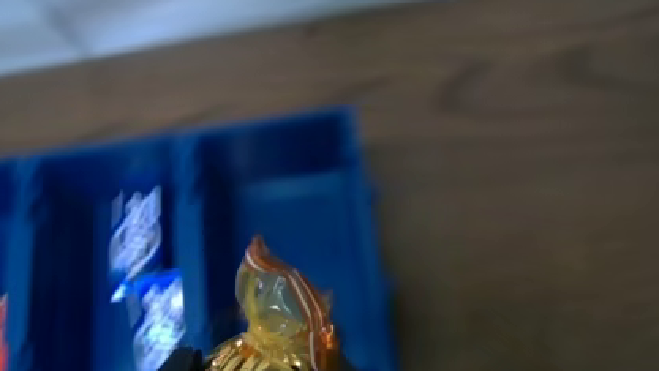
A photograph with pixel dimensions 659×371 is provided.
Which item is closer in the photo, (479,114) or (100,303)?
(100,303)

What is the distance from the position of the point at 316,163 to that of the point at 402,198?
64 millimetres

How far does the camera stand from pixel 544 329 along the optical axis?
332mm

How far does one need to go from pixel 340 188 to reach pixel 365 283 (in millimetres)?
102

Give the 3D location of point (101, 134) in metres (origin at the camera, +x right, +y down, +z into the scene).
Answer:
(-0.176, -0.039, 0.384)

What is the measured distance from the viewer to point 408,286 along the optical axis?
342 millimetres

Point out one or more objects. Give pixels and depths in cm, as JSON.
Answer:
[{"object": "tray", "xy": [294, 243], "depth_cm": 34.9}, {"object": "gold-wrapped candy", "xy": [269, 337], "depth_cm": 8.4}]

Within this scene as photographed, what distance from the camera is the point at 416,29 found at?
0.411m

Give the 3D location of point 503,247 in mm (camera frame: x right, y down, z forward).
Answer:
(111, 40, 350)

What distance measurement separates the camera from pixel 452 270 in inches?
13.60

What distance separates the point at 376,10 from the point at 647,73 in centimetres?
19.6

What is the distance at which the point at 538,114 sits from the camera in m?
0.383

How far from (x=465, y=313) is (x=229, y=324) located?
0.149 m

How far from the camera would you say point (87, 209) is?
340 mm

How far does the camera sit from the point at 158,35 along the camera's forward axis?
1.277ft

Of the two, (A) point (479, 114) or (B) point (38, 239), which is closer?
(B) point (38, 239)

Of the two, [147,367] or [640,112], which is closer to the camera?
[147,367]

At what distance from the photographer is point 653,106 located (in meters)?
0.383
